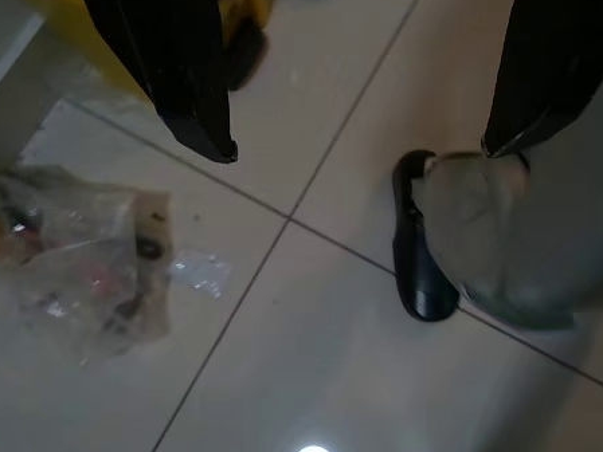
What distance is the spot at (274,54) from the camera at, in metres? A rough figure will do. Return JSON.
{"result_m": 0.68}

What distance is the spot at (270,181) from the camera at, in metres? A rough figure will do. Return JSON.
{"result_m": 0.65}

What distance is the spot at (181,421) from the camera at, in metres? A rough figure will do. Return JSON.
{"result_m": 0.60}

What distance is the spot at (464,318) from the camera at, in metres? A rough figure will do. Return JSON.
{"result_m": 0.59}

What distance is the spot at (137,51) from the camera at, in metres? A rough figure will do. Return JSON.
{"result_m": 0.08}

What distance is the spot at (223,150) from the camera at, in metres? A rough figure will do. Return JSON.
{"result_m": 0.11}

